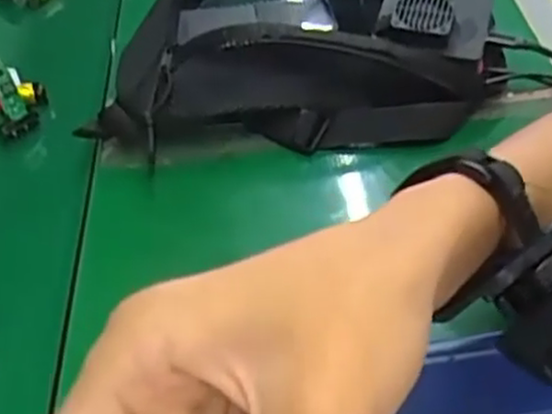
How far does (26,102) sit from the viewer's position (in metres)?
0.552

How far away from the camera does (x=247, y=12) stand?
0.550 m

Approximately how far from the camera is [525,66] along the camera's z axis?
509 mm

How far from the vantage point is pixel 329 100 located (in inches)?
19.33

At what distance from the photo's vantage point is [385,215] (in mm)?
219

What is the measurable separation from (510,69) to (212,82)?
0.700ft

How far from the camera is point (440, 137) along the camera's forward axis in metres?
0.489

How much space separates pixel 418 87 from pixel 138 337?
35.0 centimetres

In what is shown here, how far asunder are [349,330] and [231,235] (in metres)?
0.293

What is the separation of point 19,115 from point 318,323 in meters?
0.424

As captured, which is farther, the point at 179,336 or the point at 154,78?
the point at 154,78

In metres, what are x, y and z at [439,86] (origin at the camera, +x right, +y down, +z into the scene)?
(0.111, -0.082, 0.483)

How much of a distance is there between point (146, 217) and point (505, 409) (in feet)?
0.817

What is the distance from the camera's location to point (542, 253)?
9.27 inches

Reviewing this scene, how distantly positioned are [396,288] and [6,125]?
418mm

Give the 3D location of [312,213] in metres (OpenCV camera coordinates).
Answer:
(0.024, 0.004, 0.466)

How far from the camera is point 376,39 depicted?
48.4 cm

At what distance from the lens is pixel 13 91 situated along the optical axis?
53.7 cm

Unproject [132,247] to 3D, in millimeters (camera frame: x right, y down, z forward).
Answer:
(-87, 24, 463)

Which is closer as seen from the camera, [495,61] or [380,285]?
[380,285]
